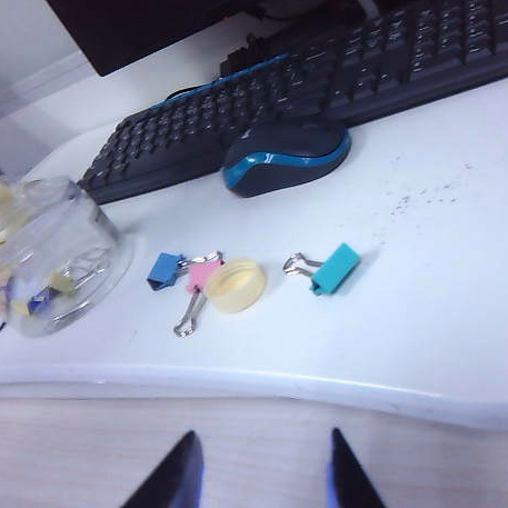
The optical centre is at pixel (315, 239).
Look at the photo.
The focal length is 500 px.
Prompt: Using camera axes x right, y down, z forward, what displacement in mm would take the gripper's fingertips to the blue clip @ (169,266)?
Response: (-87, -20, 237)

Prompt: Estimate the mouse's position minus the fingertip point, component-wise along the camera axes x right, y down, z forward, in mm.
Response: (-13, -95, 243)

